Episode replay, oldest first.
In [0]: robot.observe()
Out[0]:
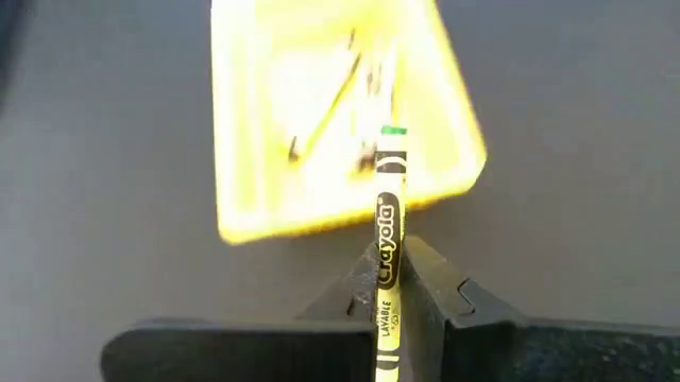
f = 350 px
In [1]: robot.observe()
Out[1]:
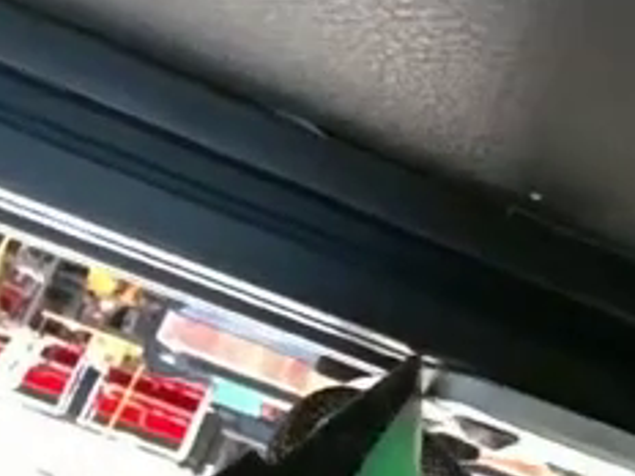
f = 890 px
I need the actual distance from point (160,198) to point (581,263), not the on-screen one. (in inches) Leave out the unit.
2.0
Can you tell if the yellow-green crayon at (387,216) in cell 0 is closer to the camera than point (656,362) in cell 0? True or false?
false
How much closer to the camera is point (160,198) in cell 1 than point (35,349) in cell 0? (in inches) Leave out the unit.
3.8
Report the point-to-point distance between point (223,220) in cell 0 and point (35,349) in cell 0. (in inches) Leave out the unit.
6.7
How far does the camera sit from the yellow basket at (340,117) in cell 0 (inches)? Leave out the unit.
8.5
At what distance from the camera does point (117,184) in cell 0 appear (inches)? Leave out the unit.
9.3
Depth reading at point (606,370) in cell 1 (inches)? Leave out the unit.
4.3
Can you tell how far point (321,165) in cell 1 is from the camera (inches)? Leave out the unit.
4.2
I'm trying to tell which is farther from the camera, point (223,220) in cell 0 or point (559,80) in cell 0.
point (559,80) in cell 0
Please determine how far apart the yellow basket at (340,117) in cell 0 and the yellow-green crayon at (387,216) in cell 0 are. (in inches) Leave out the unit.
5.3
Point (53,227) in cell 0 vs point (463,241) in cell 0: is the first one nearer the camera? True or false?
false
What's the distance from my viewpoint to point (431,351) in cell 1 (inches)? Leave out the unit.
4.3
